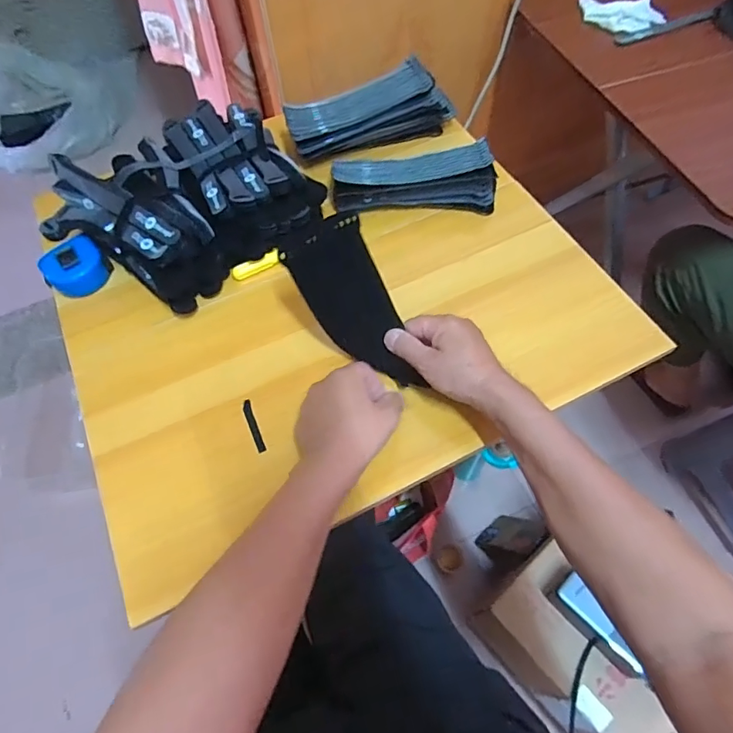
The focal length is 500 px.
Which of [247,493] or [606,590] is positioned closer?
[606,590]

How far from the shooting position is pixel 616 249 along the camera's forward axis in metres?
0.96

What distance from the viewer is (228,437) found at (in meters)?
0.50

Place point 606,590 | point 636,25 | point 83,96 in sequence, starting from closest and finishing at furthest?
point 606,590
point 636,25
point 83,96

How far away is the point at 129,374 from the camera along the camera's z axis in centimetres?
54.3

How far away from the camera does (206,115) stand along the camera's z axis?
63.9 centimetres

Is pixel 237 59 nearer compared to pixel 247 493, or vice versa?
pixel 247 493

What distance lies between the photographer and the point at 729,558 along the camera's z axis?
0.88 m

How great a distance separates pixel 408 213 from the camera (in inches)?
25.01

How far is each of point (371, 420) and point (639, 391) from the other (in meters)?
0.83

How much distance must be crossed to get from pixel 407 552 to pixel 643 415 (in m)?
0.60

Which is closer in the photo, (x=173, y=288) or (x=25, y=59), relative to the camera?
(x=173, y=288)

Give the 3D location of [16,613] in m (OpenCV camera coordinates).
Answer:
(-0.626, 0.441, 0.885)

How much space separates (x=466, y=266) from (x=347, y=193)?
0.18m

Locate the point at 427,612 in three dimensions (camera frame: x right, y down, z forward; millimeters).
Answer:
(67, 267, 538)

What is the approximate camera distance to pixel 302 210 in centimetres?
60.3

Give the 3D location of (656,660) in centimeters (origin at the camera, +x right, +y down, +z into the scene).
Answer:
(18.1, 18.3, 30.9)

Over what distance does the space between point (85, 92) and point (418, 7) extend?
122.5 centimetres

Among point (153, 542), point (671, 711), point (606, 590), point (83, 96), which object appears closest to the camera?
point (671, 711)

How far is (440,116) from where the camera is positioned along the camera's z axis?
0.69 m

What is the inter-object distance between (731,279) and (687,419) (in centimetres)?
42.1

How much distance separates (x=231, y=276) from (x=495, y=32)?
674mm

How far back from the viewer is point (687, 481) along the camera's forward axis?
0.93 meters
